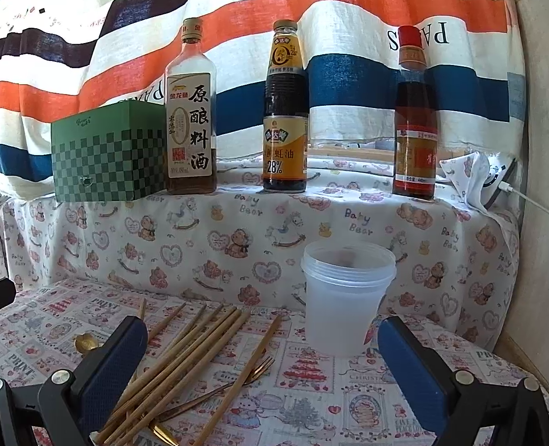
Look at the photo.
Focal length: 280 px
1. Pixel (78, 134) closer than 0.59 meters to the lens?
yes
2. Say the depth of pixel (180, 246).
It's 347 millimeters away.
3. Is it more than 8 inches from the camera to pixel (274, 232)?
yes
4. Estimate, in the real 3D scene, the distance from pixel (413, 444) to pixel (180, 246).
I get 340 millimeters.
